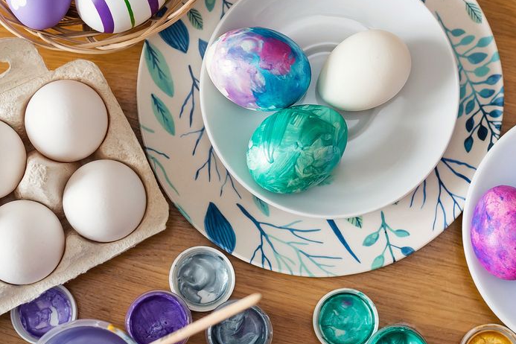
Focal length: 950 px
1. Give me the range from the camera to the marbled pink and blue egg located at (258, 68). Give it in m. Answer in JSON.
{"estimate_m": 0.499}
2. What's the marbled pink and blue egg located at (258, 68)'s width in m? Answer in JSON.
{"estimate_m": 0.043}
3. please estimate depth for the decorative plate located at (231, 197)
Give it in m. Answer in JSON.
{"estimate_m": 0.540}
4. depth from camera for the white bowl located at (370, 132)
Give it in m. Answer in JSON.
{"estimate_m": 0.544}
